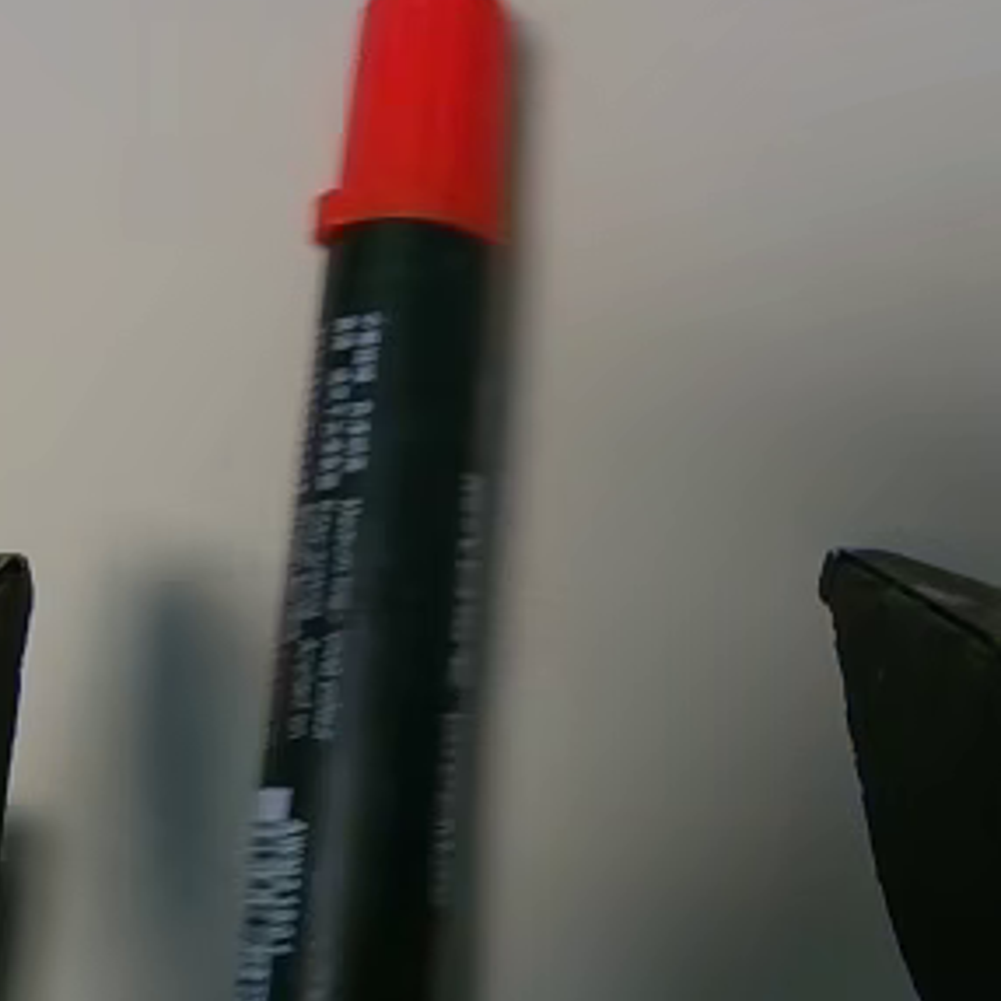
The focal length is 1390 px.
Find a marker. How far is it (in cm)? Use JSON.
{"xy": [355, 813], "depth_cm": 11.4}
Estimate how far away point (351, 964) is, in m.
0.11
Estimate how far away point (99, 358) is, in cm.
14.3
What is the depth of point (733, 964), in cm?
12.2
